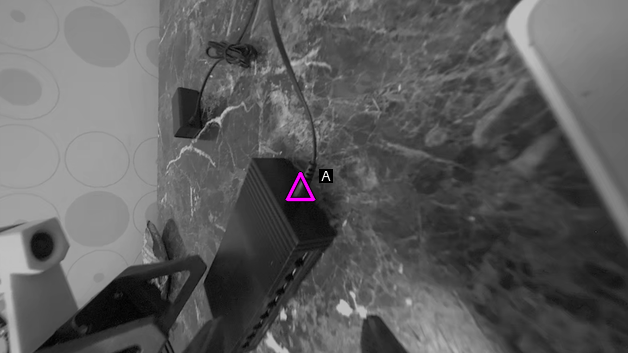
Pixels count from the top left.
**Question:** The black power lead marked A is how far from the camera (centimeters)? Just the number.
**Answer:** 15.6

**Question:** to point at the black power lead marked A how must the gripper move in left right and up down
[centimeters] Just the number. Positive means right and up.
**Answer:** (0.6, 1.4)

